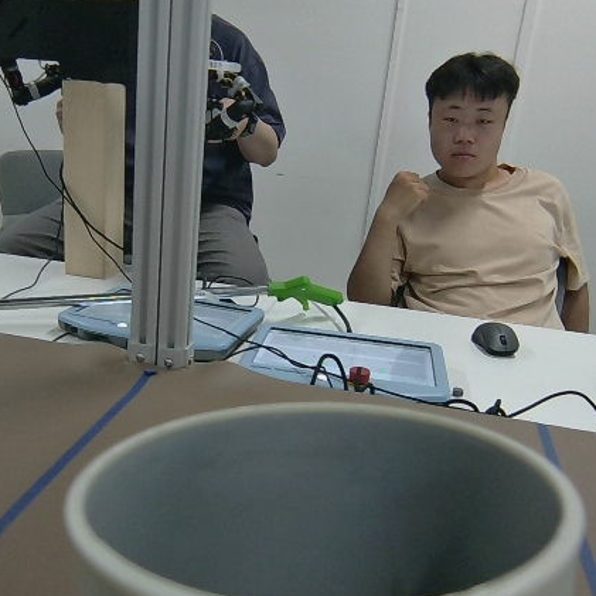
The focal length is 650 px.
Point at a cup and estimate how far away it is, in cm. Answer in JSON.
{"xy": [314, 535], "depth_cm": 14.6}
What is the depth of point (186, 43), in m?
0.596
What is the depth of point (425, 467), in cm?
13.7
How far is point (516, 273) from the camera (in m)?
1.482
